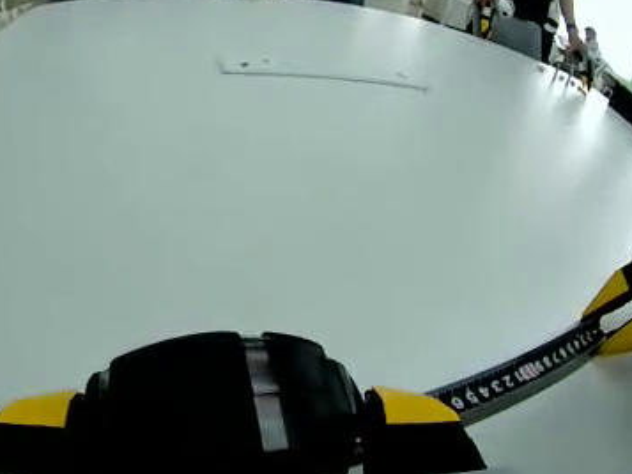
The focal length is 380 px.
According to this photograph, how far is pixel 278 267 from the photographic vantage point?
0.724 ft

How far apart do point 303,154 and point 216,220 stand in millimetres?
110

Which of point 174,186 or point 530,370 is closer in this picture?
point 530,370

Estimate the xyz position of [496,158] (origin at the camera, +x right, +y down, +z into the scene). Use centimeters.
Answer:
(21.9, -8.9, 40.2)

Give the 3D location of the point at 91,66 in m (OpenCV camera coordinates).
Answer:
(-0.280, -0.223, 0.380)

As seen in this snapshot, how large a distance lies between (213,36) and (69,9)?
471 mm

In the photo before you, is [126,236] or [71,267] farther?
[126,236]

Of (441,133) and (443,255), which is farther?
(441,133)

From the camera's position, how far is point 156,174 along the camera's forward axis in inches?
10.07

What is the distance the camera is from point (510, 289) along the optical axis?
253mm

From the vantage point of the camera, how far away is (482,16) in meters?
1.071

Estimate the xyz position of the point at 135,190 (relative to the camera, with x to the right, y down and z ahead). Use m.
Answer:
(-0.126, -0.033, 0.239)

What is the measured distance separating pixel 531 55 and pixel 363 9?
79.1cm

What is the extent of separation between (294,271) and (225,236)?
0.160 feet

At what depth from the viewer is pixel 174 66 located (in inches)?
15.97

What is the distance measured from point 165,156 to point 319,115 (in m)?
0.167

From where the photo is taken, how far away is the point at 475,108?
19.93 inches

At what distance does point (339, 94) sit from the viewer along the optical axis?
0.419 meters

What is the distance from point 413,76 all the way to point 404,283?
42.7 centimetres

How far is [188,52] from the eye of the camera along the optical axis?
446 millimetres

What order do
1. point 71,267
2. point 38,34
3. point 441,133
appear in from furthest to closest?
point 38,34 > point 441,133 > point 71,267

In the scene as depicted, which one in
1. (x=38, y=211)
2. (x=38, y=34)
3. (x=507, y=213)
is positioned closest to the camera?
(x=38, y=211)

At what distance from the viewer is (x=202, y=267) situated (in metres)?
0.208
